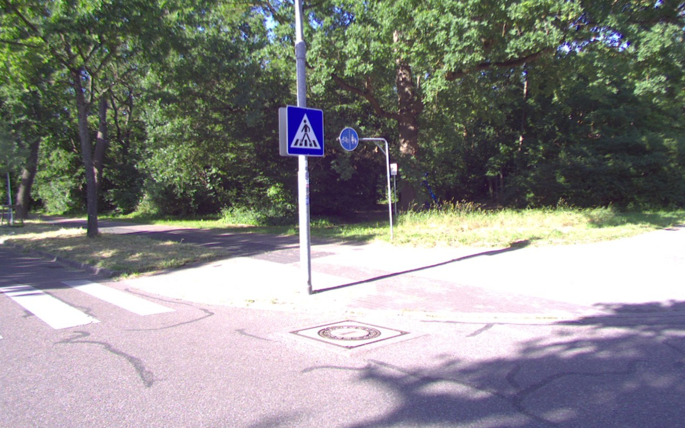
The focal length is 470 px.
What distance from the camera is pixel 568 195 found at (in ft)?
82.5

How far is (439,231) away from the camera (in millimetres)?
15852

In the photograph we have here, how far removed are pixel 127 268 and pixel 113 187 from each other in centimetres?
3344

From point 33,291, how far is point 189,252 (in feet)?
13.6

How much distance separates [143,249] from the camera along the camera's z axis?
12.9m

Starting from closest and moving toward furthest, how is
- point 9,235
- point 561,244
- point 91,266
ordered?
point 91,266 → point 561,244 → point 9,235

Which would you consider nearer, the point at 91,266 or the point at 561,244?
the point at 91,266

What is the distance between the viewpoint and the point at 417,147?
2214cm

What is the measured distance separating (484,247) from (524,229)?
4.31 meters

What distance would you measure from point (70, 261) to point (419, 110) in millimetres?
15405

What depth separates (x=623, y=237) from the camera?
43.2ft

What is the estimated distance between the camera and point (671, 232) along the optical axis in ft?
48.2

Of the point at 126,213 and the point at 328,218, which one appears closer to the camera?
the point at 328,218

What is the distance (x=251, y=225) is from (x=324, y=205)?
11.3 feet

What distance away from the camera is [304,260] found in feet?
35.6

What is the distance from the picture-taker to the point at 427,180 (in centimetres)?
2052

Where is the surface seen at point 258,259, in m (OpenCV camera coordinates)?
(-2.00, 1.05, 11.14)

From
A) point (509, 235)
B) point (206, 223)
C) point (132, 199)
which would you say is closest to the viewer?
point (509, 235)

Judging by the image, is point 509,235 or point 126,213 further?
point 126,213

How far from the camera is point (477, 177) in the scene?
3960 cm

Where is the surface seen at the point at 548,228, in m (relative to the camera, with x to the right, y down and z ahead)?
(6.68, 0.45, 15.31)

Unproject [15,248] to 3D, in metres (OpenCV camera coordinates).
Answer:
(-11.17, 1.13, 15.87)

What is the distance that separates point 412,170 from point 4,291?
15.4 meters
